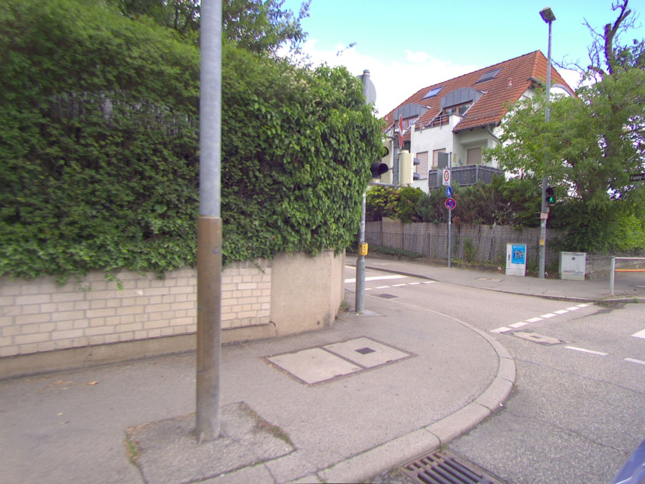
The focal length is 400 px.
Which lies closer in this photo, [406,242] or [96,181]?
[96,181]

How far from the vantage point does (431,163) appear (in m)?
20.5

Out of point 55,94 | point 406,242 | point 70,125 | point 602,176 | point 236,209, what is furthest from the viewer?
point 406,242

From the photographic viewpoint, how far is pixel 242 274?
471 cm

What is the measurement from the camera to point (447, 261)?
15446 millimetres

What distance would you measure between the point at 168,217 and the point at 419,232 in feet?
45.3

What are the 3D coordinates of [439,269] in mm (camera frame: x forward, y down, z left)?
(13987, 928, -4147)

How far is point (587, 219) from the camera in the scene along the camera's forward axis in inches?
493

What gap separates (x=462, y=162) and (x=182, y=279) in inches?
713

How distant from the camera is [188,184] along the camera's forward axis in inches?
185

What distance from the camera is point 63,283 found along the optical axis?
369 centimetres

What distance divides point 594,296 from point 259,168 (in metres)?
9.26

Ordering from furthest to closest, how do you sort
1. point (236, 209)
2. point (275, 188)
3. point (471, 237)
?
point (471, 237) → point (275, 188) → point (236, 209)

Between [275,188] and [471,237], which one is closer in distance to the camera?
[275,188]

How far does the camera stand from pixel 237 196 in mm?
4510

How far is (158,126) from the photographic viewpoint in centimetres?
467

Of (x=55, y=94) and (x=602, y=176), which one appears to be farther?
(x=602, y=176)

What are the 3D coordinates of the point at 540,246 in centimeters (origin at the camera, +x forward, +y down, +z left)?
(1351, 15, -751)

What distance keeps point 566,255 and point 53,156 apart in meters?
13.6

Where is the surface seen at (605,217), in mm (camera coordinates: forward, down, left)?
(12534, -760, -9133)

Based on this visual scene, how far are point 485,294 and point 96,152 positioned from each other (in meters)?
8.71

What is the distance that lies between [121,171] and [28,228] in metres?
0.88

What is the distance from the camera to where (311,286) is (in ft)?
17.6
